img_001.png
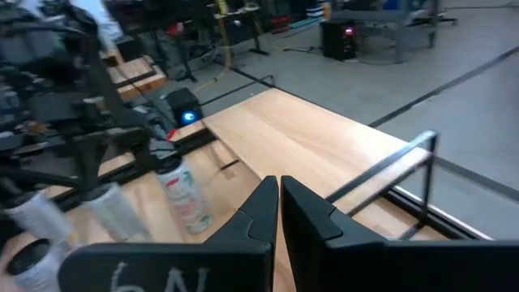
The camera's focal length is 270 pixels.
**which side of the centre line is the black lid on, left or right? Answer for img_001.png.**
left

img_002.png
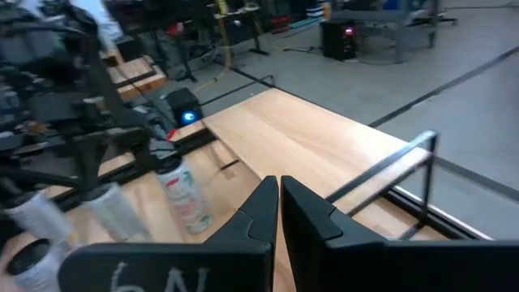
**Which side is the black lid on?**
left

